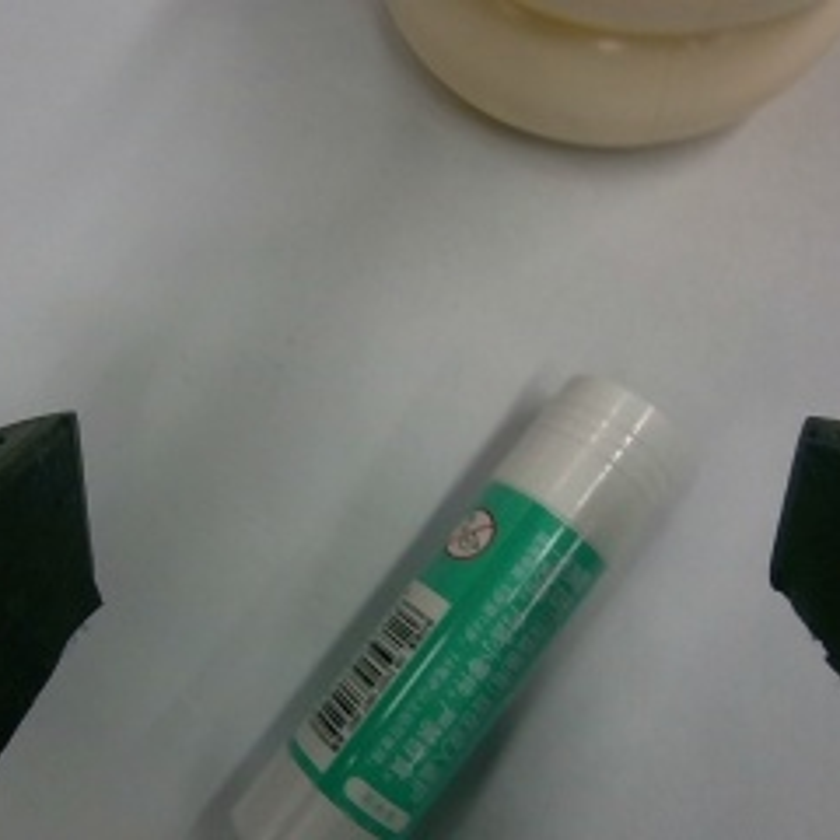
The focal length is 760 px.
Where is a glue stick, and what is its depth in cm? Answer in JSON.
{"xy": [351, 782], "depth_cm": 11.7}
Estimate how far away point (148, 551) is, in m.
0.152
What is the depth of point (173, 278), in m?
0.165
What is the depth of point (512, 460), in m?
0.134
